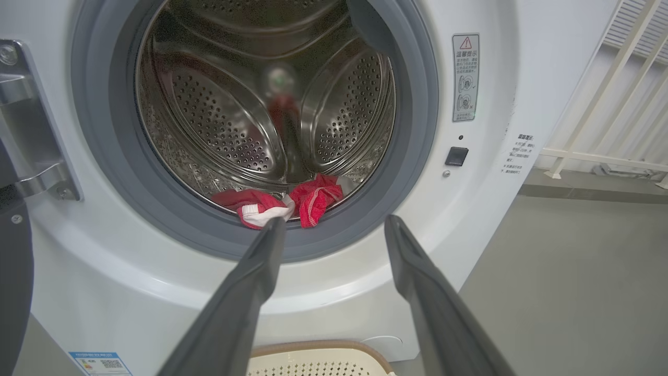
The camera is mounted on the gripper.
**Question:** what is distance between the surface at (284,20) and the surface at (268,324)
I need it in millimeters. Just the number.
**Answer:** 548

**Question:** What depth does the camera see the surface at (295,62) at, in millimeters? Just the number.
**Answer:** 530

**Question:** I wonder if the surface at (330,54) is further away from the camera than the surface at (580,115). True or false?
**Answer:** false

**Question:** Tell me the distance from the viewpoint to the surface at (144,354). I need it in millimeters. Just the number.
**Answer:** 376

